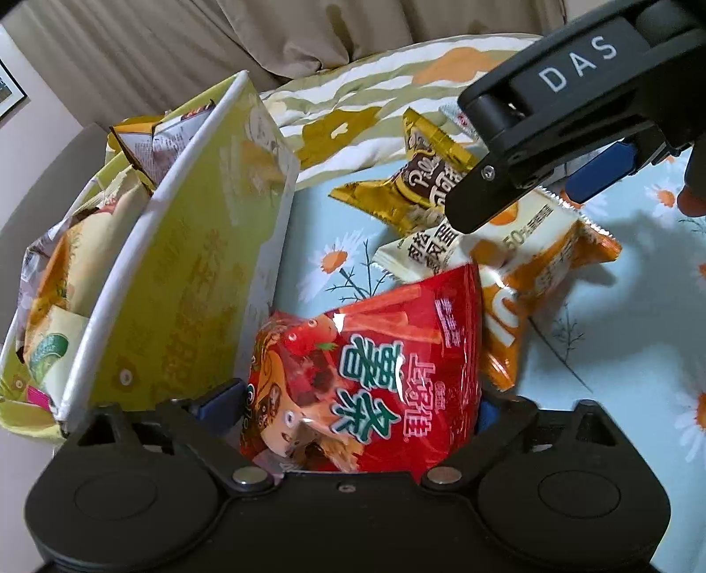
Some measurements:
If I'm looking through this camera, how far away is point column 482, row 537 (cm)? 4.2 cm
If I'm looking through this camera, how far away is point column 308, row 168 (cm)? 66.6 cm
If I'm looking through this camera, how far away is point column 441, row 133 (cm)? 21.3 cm
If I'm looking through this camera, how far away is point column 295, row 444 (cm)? 11.1 cm
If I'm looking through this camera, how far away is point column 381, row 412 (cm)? 10.6 cm
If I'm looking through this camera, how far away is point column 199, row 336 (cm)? 14.7 cm
